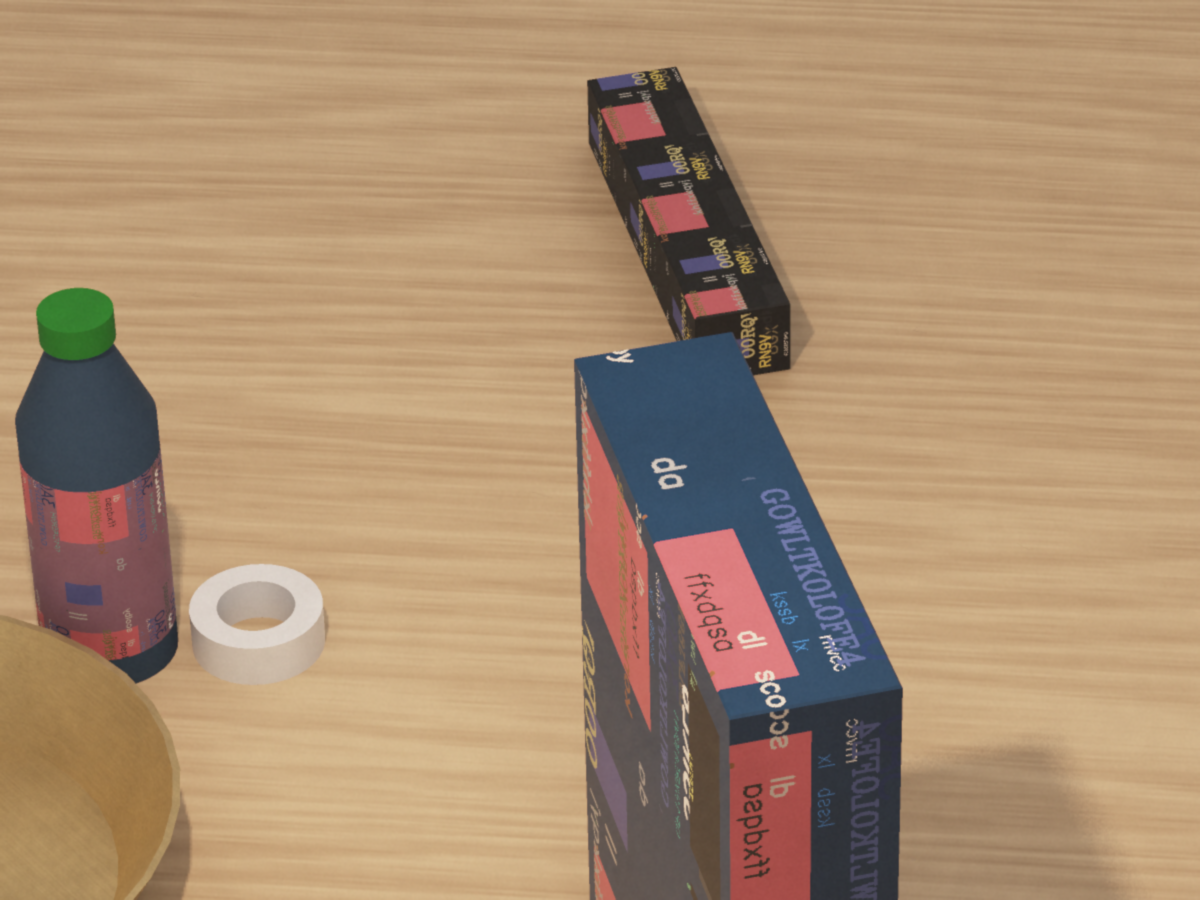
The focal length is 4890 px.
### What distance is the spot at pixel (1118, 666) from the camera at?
6.5 feet

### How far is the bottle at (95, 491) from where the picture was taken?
6.3 feet

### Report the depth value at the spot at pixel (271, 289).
7.2 feet

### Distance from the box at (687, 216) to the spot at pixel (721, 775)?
2.2 feet

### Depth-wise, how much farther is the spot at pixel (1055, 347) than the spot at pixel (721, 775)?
2.0 feet

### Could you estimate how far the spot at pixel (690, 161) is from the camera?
7.2 feet

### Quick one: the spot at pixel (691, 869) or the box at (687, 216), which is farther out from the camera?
the box at (687, 216)

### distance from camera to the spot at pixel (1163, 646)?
6.5 feet

